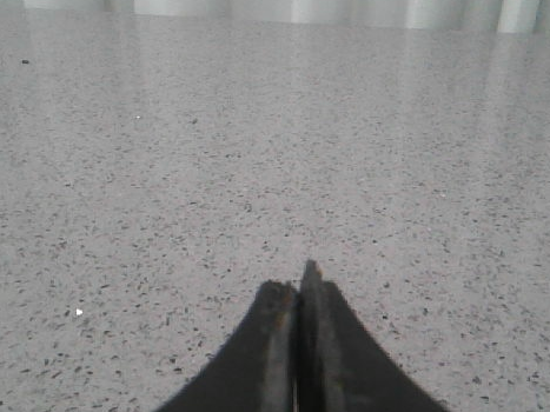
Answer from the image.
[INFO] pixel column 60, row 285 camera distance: 23.2 centimeters.
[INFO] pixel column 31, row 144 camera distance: 34.7 centimeters.
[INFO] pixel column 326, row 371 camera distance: 8.4 centimeters.
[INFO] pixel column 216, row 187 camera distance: 30.4 centimeters.
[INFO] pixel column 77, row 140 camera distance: 35.4 centimeters.
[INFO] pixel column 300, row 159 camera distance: 33.9 centimeters.
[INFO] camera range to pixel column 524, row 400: 18.5 centimeters.
